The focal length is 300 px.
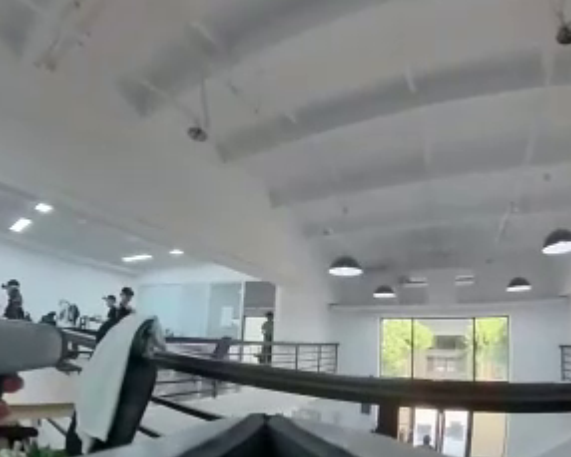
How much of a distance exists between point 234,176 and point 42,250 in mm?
5180

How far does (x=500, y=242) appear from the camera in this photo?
5.626 metres

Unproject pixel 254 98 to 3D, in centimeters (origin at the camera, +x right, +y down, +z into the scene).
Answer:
(-35.9, -157.0, 356.1)

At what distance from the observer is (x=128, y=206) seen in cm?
343.4

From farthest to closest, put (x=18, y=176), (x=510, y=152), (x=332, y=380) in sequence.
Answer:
1. (x=510, y=152)
2. (x=18, y=176)
3. (x=332, y=380)

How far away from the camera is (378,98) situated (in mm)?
3467

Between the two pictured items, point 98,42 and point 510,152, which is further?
point 510,152

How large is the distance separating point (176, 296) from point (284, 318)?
2.776 m

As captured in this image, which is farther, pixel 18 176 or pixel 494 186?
pixel 494 186

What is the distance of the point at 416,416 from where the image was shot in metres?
6.447

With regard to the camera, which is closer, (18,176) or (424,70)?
(18,176)

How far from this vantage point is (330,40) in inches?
108.64

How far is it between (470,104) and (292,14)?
7.498ft

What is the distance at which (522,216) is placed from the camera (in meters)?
4.774

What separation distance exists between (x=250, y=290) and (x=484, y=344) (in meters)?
5.555

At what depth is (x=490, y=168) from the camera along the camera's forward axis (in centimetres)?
397.8

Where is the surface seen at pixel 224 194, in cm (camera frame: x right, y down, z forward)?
(-96.3, -55.2, 477.8)

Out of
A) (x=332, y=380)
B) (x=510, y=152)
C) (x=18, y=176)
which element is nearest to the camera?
(x=332, y=380)

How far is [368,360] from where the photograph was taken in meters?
6.689

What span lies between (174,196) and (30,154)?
1.870 meters

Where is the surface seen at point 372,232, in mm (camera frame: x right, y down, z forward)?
(1772, 62, 6104)

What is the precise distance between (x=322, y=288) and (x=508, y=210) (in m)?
4.419

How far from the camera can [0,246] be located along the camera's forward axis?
5.267 m
